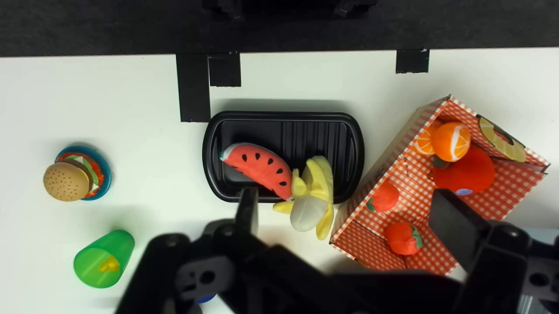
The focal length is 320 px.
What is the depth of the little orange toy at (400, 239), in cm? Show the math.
Real size ≈ 5.1 cm
Opposite edges: (389, 245), (418, 232)
Size in the image = √((418 − 389)² + (245 − 232)²) = 32 px
Distance from the camera = focal length × real size ÷ size in the image = 320 × 5.1 ÷ 32 = 51.0 cm
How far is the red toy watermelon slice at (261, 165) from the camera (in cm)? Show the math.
Real size ≈ 11.2 cm
Opposite edges: (229, 146), (291, 184)
Size in the image = √((291 − 229)² + (184 − 146)²) = 73 px
Distance from the camera = focal length × real size ÷ size in the image = 320 × 11.2 ÷ 73 = 49.1 cm
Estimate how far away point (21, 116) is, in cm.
53.2
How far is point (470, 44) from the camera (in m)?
1.080
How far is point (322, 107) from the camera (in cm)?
51.5
